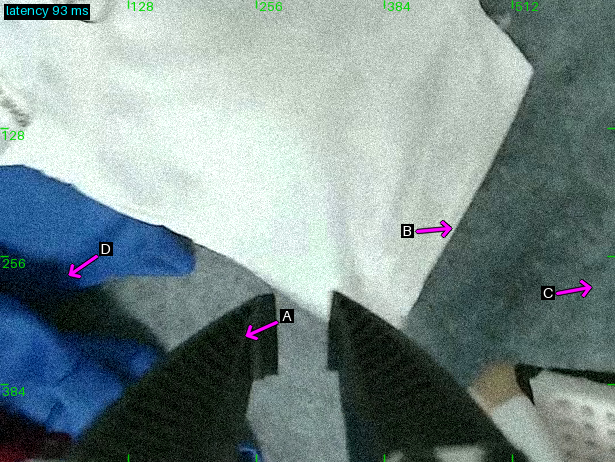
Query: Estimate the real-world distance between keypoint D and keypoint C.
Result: Keypoint D and keypoint C sit about 21.3cm from each other.
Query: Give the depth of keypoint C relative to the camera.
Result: The range from the camera to keypoint C is 21.7cm.
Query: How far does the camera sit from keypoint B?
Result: From where the picture was taken, keypoint B is about 21.1cm away.
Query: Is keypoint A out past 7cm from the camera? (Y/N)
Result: Y
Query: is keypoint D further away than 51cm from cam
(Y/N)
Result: N
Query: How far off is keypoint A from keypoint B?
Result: The segment joining keypoint B and keypoint A has a length of 12.1cm.
